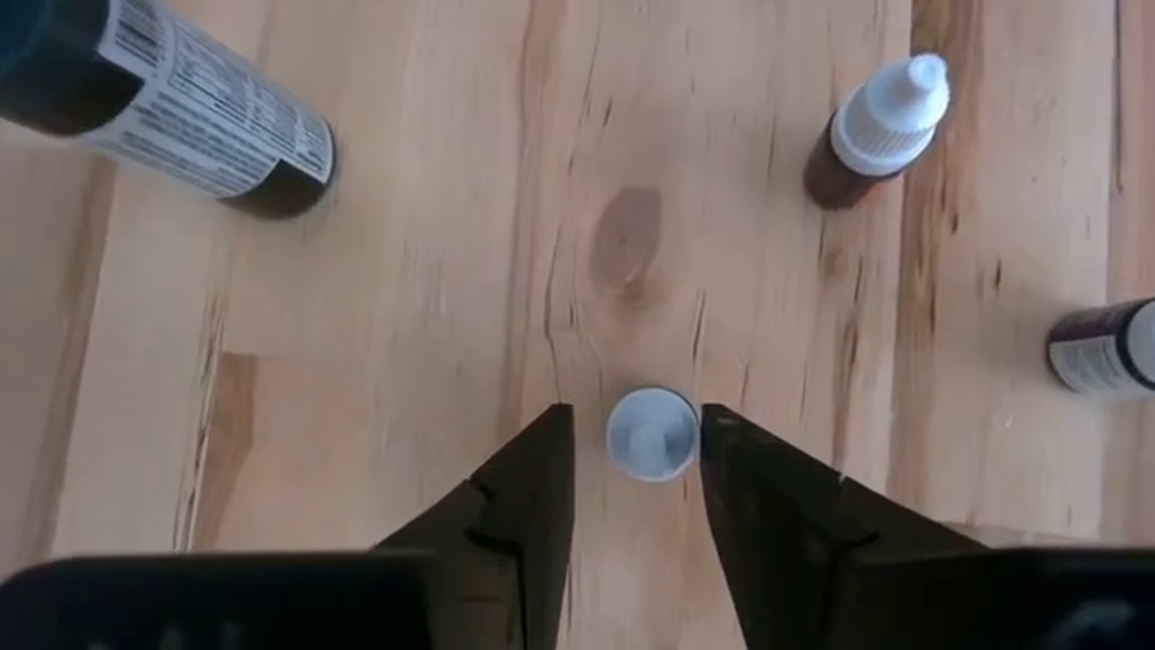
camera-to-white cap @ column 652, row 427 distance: 105mm
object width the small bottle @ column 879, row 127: 17mm
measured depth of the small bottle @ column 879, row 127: 104mm
